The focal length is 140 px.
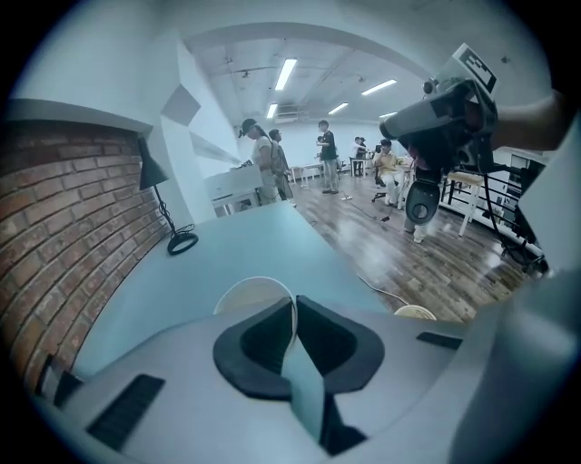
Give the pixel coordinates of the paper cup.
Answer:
[247, 294]

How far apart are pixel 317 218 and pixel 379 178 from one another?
1.578m

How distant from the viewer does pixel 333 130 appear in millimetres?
4650

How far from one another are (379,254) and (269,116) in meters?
5.580

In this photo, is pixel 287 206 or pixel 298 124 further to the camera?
pixel 298 124

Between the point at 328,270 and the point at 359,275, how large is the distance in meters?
1.058

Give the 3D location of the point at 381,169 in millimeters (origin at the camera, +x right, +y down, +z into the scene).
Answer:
(1772, -1223, 2306)

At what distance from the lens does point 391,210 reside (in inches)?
83.78

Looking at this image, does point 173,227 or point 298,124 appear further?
point 298,124

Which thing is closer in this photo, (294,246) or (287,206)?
(294,246)

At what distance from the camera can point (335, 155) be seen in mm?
3079

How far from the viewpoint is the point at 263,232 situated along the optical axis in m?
0.501

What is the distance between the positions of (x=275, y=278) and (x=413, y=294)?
3.959 feet

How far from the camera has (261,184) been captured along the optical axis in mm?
1479

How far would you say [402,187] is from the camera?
1.959 m

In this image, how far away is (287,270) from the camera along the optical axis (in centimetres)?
31.2

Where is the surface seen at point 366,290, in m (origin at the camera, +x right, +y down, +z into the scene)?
(0.136, 0.110, 0.223)

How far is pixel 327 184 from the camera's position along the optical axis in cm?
369.4
